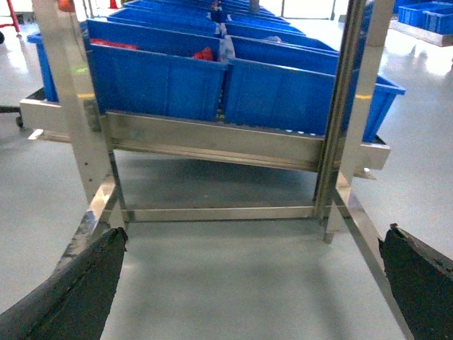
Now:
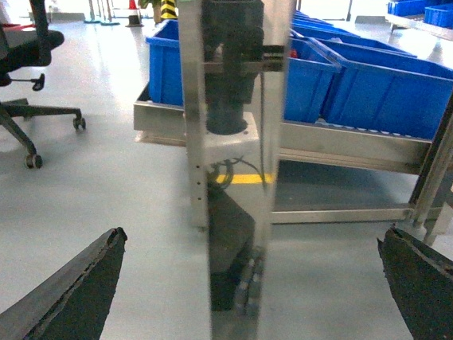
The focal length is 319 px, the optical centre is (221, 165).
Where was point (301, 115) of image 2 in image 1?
[195, 112]
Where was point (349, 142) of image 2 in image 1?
[243, 140]
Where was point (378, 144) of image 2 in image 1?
[271, 142]
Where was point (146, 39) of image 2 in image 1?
[29, 38]
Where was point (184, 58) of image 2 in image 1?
[50, 57]
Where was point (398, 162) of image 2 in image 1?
[296, 160]
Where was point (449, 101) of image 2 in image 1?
[331, 99]
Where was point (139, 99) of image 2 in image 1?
[30, 98]
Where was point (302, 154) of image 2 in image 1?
[198, 151]
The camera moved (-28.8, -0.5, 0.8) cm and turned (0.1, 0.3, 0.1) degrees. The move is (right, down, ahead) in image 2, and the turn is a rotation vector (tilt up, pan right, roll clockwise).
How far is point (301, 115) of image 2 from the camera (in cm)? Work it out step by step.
In image 1: (195, 112)
Lens distortion: small
Corrected for the turn = (195, 112) rotated by (-0.1, -0.3, -0.1) degrees = (193, 113)
Parallax in x = 193 - 301 = -108 px
Pixels from centre = 193 - 221 = -28 px
Depth = (focal length · move right - pixels from centre · move ahead) / parallax = (319 · (-28.8) - (-28) · 0.8) / (-108) = (-9187.2 - (-22.4)) / (-108) = -9164.8 / (-108) = 84.9 cm
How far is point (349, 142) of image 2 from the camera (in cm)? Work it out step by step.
In image 1: (243, 140)
Lens distortion: small
Corrected for the turn = (243, 140) rotated by (-0.1, -0.3, -0.1) degrees = (241, 141)
Parallax in x = 241 - 349 = -108 px
Pixels from centre = 241 - 221 = 20 px
Depth = (focal length · move right - pixels from centre · move ahead) / parallax = (319 · (-28.8) - 20 · 0.8) / (-108) = (-9187.2 - 16) / (-108) = -9203.2 / (-108) = 85.2 cm
